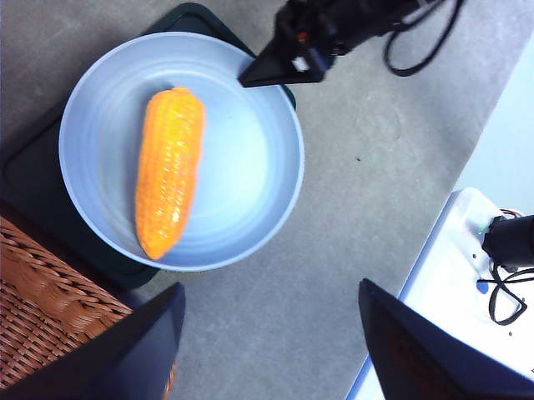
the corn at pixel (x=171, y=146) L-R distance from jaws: 8.2 cm to the left
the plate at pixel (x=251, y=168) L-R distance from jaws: 2.3 cm to the left
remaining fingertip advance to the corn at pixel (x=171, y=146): 19.4 cm
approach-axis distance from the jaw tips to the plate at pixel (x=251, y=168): 25.6 cm
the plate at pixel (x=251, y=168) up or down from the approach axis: down
